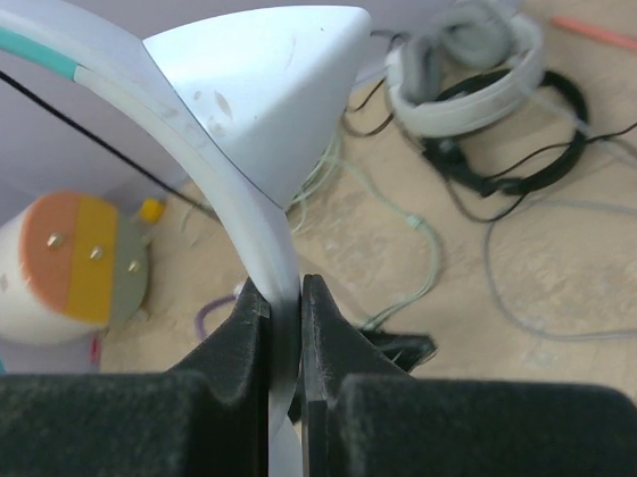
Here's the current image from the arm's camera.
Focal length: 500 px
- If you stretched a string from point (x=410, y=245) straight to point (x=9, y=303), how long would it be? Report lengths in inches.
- 23.9 inches.
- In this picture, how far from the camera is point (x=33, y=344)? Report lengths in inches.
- 34.2 inches.
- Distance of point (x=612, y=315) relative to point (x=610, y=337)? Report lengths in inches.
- 0.9 inches.
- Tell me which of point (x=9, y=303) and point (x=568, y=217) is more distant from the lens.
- Point (x=9, y=303).
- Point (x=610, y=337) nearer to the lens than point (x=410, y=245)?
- Yes.
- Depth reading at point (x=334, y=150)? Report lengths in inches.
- 30.2 inches.
